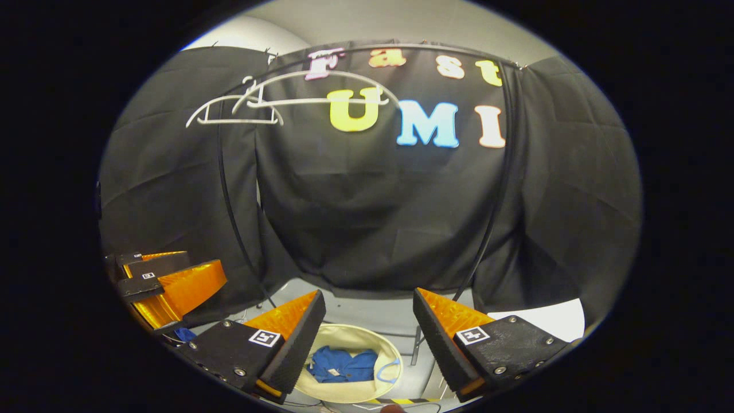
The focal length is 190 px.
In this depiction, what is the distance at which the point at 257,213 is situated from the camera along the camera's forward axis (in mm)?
995

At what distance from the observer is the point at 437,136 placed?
0.848 meters

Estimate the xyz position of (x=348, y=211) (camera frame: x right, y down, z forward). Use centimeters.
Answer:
(-10.5, 0.3, 98.5)

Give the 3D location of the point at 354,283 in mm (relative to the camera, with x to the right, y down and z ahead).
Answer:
(-88, 524, 1093)

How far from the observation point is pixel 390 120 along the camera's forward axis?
852mm

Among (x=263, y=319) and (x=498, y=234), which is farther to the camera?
(x=498, y=234)

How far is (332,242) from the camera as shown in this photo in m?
1.069

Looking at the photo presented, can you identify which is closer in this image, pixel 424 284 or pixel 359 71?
pixel 359 71

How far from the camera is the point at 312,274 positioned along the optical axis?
1193 millimetres

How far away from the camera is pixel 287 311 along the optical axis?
101mm

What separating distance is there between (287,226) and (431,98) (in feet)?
3.960

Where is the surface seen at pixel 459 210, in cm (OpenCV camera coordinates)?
(50.4, -0.1, 92.8)

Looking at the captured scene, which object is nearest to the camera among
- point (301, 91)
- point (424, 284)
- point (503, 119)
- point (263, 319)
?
point (263, 319)

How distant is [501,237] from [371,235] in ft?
2.676

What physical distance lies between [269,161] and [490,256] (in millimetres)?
1538

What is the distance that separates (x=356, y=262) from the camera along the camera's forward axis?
1064mm

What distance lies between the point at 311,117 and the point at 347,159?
36.0cm

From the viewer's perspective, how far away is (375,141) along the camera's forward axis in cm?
89.3

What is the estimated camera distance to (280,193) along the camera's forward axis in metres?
0.986

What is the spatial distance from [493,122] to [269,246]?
64.19 inches

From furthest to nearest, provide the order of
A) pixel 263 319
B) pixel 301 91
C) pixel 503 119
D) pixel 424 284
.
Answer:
pixel 424 284 > pixel 301 91 > pixel 503 119 > pixel 263 319

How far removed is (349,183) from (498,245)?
1.010 meters

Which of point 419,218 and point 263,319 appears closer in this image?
point 263,319
